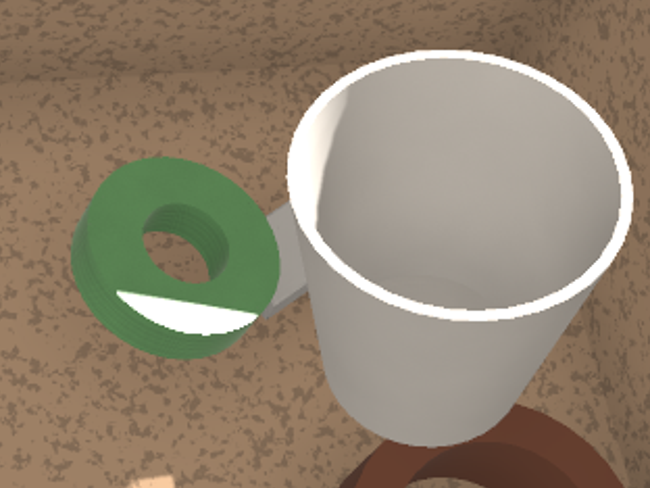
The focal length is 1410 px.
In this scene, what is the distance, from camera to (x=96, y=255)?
46.5 centimetres

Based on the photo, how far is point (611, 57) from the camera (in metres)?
0.523

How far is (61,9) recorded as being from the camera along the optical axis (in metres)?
0.502

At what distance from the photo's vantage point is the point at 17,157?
1.737 ft

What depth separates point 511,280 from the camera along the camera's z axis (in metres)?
0.434

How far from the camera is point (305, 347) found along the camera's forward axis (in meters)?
0.527

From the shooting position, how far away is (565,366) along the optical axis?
552 millimetres
